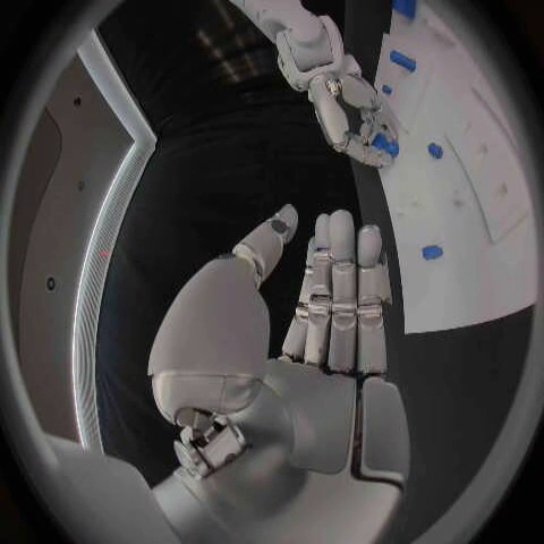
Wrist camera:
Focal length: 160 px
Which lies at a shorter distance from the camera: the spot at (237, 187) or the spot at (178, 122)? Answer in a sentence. The spot at (237, 187) and the spot at (178, 122) differ in depth, and the closer of them is the spot at (237, 187).
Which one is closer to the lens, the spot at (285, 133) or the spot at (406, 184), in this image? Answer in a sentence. Out of the spot at (285, 133) and the spot at (406, 184), closest to the camera is the spot at (406, 184).
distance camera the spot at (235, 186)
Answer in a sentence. The distance from the camera to the spot at (235, 186) comes out to 0.784 m.
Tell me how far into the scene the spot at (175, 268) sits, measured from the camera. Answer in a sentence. From the viewpoint of this photo, the spot at (175, 268) is 0.718 m away.
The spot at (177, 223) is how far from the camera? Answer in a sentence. From the look of it, the spot at (177, 223) is 0.805 m from the camera.
